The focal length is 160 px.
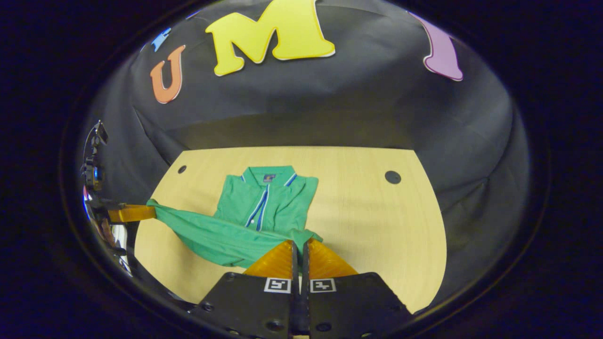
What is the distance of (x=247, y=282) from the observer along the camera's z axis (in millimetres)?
69
